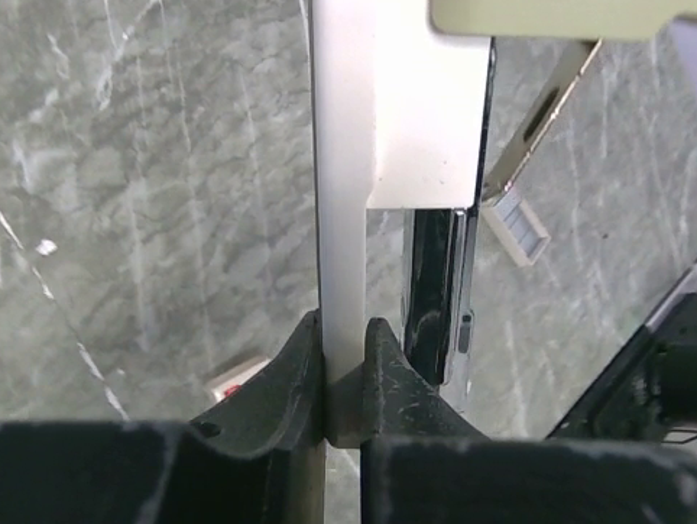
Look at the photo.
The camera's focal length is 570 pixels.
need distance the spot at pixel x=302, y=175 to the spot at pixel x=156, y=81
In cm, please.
Approx. 9 centimeters

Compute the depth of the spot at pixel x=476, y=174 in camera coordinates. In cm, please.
Approx. 10 centimeters

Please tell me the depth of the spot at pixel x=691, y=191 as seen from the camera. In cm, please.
Approx. 54 centimeters

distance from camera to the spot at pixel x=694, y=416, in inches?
Approx. 17 inches

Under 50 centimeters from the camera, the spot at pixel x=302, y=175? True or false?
True

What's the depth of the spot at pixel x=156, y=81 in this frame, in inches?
Approx. 11 inches

